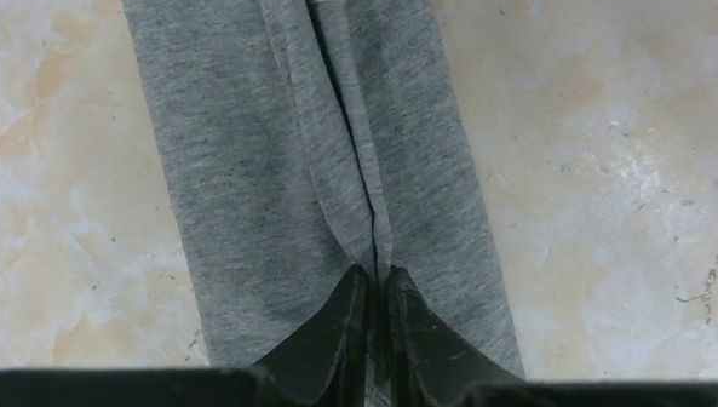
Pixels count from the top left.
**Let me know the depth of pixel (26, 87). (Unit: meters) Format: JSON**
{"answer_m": 0.163}

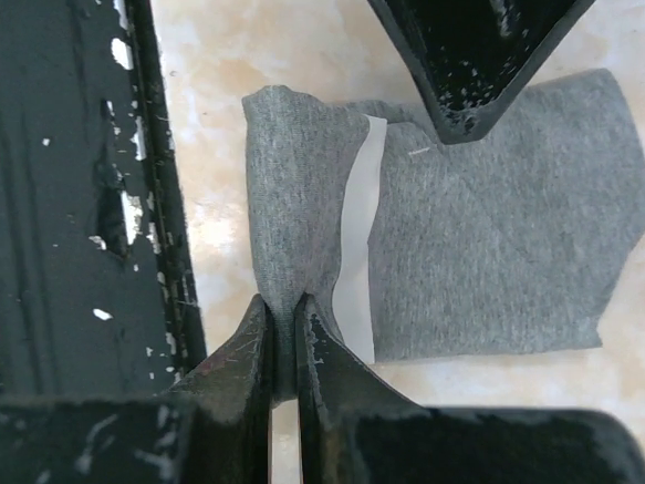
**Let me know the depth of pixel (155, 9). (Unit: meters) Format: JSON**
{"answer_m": 0.177}

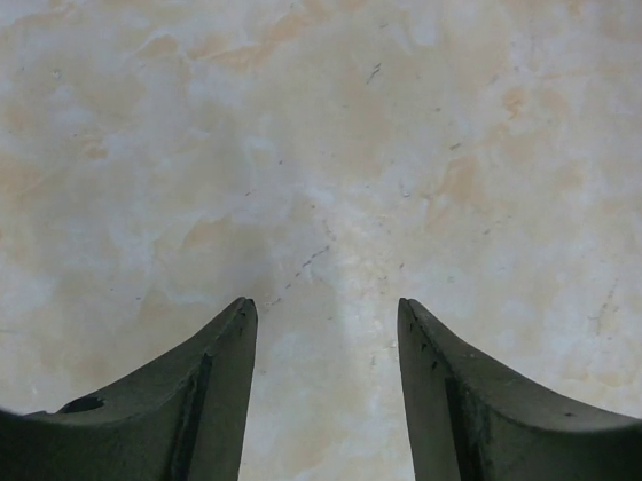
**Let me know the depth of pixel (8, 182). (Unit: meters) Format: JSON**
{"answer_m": 0.170}

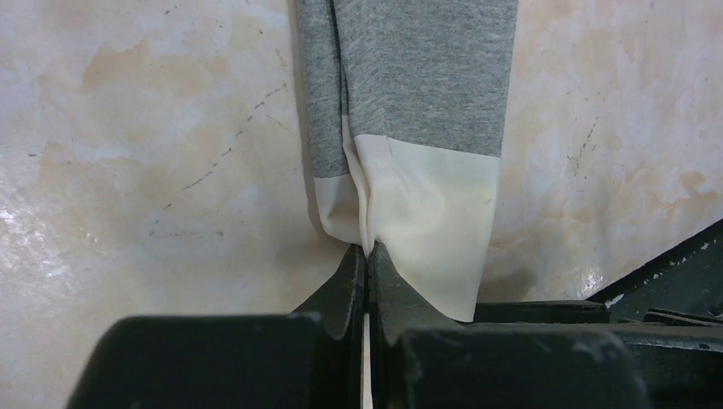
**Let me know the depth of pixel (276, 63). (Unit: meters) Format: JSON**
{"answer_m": 0.125}

